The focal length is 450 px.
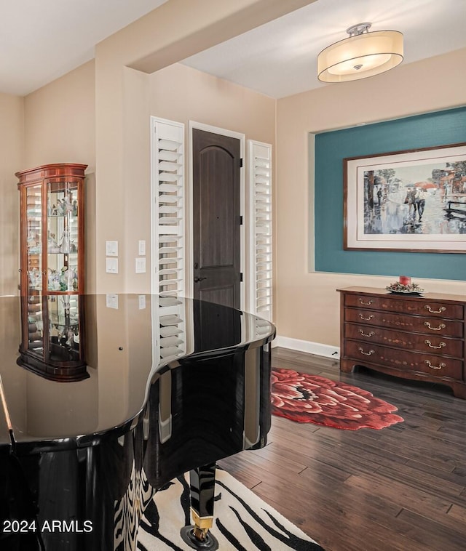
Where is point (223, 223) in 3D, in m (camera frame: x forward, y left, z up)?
(4.64, 0.09, 0.53)

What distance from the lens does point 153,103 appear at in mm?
3982

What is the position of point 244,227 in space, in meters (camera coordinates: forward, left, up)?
(4.89, -0.12, 0.52)

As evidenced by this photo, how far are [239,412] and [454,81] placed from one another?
3678 millimetres

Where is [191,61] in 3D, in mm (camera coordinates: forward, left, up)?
(4094, 379, 1939)

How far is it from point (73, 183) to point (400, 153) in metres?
3.12

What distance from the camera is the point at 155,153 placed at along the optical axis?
3.93 metres

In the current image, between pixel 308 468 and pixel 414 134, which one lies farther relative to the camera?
pixel 414 134

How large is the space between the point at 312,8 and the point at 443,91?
1.55 metres

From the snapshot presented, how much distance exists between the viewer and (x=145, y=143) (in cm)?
365

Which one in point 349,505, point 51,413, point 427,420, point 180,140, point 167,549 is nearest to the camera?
point 51,413

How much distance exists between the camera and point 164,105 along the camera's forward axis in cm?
407

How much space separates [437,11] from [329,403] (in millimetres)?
2973

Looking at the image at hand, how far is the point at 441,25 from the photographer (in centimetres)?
341

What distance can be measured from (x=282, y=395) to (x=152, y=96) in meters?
2.80

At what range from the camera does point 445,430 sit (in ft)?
10.0

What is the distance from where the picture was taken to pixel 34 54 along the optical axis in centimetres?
394

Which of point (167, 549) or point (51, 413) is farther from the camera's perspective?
point (167, 549)

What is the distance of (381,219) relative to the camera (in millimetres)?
4566

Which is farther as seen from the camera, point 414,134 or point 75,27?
point 414,134

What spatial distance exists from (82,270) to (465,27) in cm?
375

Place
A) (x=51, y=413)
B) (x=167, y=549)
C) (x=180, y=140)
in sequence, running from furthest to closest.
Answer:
(x=180, y=140) → (x=167, y=549) → (x=51, y=413)

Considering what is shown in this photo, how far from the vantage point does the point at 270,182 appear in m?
5.14
